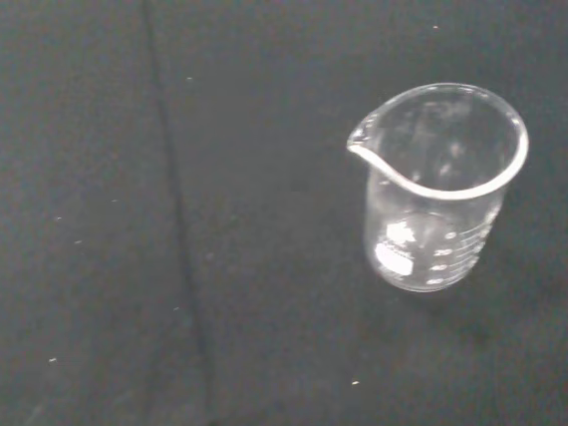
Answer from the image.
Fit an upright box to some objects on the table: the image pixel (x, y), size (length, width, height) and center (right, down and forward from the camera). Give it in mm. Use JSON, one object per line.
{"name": "clear glass beaker", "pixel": [441, 160], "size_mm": [54, 52, 77], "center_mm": [59, -5, 251]}

